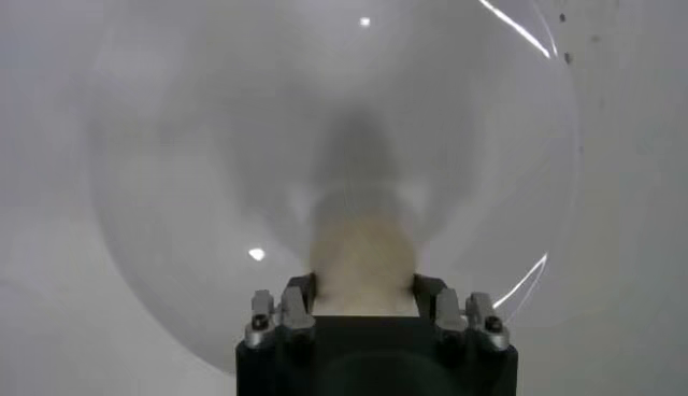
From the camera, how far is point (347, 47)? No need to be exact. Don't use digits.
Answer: twenty-three centimetres
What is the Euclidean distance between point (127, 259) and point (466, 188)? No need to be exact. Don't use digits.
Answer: twenty-four centimetres
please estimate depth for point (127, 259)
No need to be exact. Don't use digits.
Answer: twenty-three centimetres
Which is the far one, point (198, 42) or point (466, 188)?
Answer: point (466, 188)
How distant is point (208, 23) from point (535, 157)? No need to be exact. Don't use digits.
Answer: twenty-four centimetres
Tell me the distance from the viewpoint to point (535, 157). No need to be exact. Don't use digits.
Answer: twenty-five centimetres
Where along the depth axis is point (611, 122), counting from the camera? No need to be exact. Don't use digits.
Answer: twenty-seven centimetres
